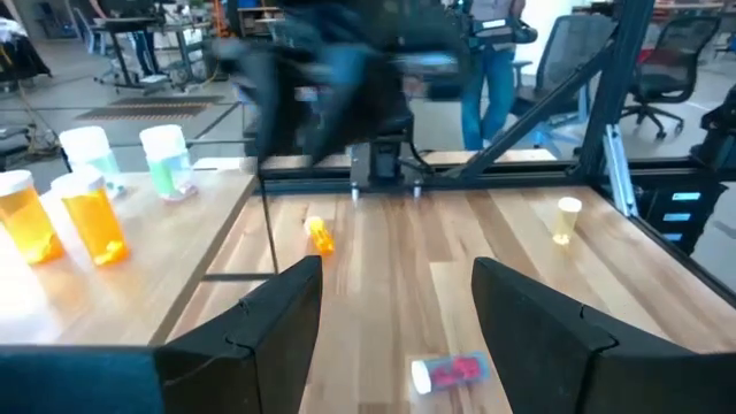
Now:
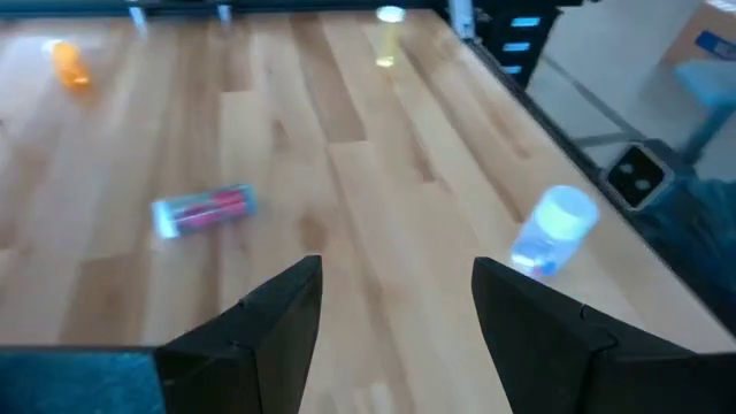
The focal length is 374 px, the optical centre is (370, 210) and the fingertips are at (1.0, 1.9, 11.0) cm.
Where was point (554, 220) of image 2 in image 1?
out of view
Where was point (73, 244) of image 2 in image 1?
[349, 387]
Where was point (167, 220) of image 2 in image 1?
[425, 379]
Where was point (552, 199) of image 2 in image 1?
out of view
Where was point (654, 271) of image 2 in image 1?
out of view
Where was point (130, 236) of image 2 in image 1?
[389, 387]
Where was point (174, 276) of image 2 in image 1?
out of view
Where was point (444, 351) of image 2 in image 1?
out of view
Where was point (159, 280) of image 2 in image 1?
out of view
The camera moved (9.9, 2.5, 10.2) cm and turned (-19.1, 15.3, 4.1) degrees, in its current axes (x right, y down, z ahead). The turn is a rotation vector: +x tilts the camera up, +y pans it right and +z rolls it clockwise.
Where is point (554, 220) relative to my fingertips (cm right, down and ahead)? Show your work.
Match in image 1: out of view, so can't triangulate
Depth by eye ≈ 22.9 cm
Right of the camera = (x - centre x) × depth / focal length = (554 - 370) × 22.9 / 374 = 11.3 cm
Down from the camera = (y - centre y) × depth / focal length = (220 - 210) × 22.9 / 374 = 0.6 cm
From the fingertips = (right, down, depth) - fingertips = (11.3, 0.6, 22.9) - (1.0, 1.9, 11.0) = (10.3, -1.3, 11.9) cm
Between the fingers? no
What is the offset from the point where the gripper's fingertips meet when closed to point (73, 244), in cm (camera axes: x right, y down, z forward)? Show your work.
Match in image 1: (349, 387)
Lens distortion: small
Corrected for the turn = (349, 387) rotated by (19.1, -15.3, -4.1) degrees = (259, 259)
Shift in x = 259 - 73 = 186 px
Pixels from centre = 259 - 370 = -111 px
Depth = (focal length × move right - pixels from centre × move ahead) / shift = (374 × 9.9 - (-111) × 10.2) / 186 = (3702.6 - (-1132.2)) / 186 = 4834.8 / 186 = 26.0 cm
Right of the camera ≈ -21.0 cm
Down from the camera ≈ 2.4 cm
From the fingertips = (right, down, depth) - fingertips = (-21.0, 2.4, 26.0) - (1.0, 1.9, 11.0) = (-22.0, 0.5, 15.0) cm
Between the fingers? no
